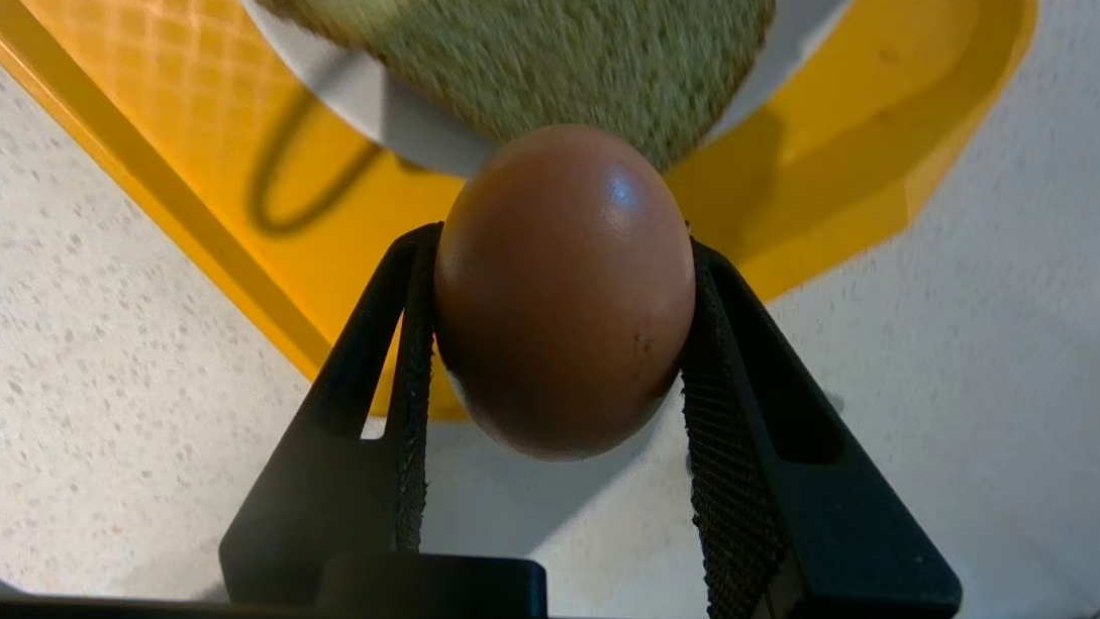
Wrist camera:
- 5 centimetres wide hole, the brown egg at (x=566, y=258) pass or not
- yes
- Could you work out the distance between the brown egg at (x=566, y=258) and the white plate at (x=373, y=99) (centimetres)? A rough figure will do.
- approx. 13 centimetres
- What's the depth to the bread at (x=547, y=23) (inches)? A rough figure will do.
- approx. 7 inches
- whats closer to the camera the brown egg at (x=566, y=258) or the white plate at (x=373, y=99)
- the brown egg
